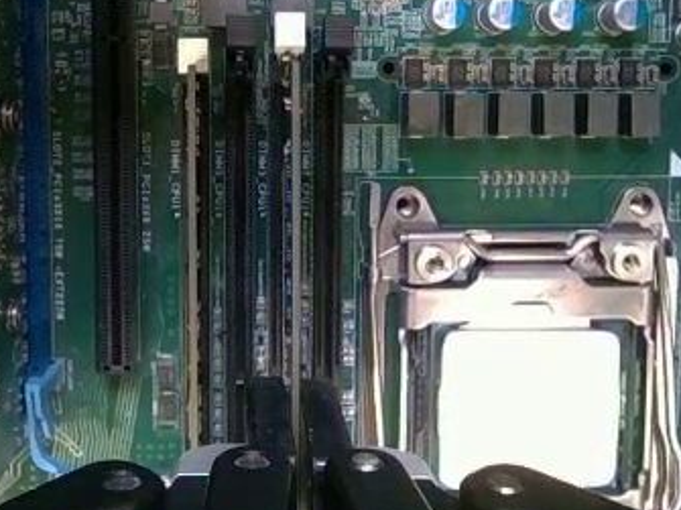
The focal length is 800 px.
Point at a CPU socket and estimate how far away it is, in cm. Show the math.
Location: (533, 374)
Edges: (368, 354), (675, 354)
Span in pixels = 675 - 368 = 307 px
True span ≈ 7.3 cm
Distance from the camera = focal length · true span / span in pixels = 800 · 7.3 / 307 = 19.0 cm
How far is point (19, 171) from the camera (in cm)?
17.2
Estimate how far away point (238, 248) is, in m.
0.185
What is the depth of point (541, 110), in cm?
18.3
